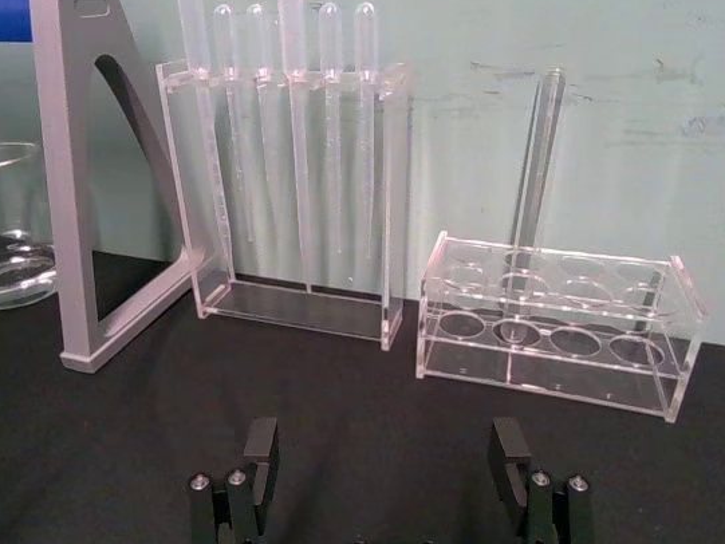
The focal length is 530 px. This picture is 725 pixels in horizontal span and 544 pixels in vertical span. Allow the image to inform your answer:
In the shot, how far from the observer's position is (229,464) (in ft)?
0.938

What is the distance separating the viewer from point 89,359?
0.350 metres

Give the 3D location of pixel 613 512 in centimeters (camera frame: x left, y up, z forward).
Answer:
(-12.3, -11.8, 25.9)

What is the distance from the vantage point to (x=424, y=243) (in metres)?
0.411

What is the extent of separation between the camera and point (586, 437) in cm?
30.1

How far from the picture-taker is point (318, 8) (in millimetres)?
353

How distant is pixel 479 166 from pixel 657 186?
4.52 inches

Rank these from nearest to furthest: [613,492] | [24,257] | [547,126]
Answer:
[613,492]
[547,126]
[24,257]

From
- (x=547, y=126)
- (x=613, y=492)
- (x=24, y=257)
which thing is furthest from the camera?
(x=24, y=257)

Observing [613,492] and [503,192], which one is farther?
[503,192]

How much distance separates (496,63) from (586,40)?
0.176 ft

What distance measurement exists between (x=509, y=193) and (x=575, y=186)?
0.142ft

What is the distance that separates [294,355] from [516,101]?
0.745 feet

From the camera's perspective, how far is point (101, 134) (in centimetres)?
46.7

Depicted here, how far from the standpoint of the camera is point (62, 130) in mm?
313

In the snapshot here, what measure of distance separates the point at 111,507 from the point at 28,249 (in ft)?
0.861

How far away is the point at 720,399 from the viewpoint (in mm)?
326

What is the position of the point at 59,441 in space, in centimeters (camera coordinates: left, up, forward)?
(17.4, -9.8, 30.1)

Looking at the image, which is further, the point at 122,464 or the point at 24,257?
the point at 24,257

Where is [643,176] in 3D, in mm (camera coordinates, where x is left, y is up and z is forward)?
(-182, 62, 339)

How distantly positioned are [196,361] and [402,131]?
0.215 meters

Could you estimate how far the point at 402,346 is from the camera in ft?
1.239

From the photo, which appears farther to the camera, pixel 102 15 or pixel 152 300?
pixel 152 300
